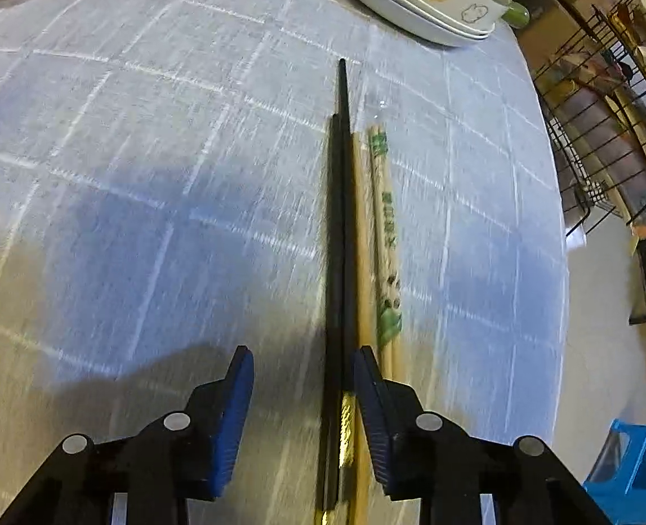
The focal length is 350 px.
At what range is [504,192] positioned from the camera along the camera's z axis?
23.1 cm

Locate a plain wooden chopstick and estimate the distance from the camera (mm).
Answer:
(362, 297), 158 mm

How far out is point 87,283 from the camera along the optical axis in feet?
0.376

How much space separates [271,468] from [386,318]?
0.278 ft

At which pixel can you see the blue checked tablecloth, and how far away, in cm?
(111, 186), 12.7 cm

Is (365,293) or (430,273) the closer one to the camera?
(365,293)

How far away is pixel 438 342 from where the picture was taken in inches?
6.80

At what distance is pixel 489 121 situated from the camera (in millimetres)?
251

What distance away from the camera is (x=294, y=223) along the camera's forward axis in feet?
0.516

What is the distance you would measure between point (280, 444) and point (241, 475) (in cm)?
2.1

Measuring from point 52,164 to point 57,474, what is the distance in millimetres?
133

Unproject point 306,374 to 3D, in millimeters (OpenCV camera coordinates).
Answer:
(-7, 47, 141)

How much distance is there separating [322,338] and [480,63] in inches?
12.28

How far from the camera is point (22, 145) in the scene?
111 mm

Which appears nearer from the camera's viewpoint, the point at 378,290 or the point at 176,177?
the point at 176,177

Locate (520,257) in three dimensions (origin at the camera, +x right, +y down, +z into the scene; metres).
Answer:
(0.142, -0.005, 0.220)

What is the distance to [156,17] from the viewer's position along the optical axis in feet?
0.513

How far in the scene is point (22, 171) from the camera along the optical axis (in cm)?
11.0

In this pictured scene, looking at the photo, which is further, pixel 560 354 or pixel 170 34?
pixel 560 354
